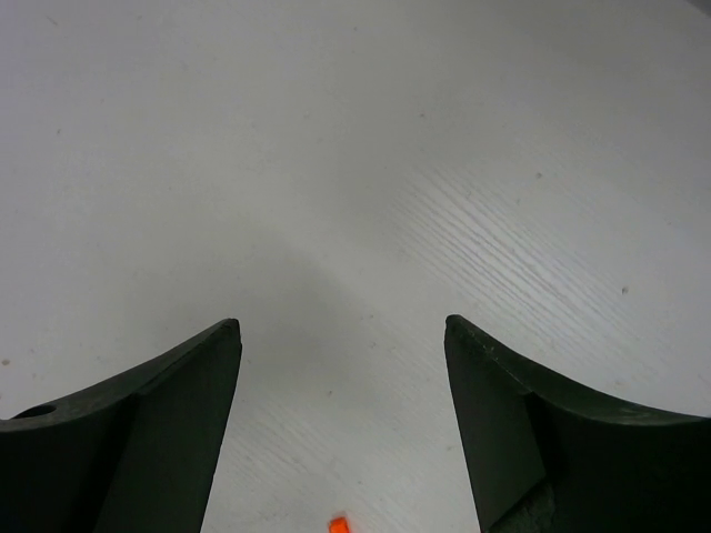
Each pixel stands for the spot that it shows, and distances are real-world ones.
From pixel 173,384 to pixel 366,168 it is 228 mm.
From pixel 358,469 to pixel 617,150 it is 271 mm.
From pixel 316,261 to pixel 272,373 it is 83 mm.
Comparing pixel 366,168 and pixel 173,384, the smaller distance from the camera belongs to pixel 173,384.
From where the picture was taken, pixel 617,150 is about 283 mm away.
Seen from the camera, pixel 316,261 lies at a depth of 299 mm.
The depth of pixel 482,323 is 289 mm.
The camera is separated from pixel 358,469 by 296 mm.
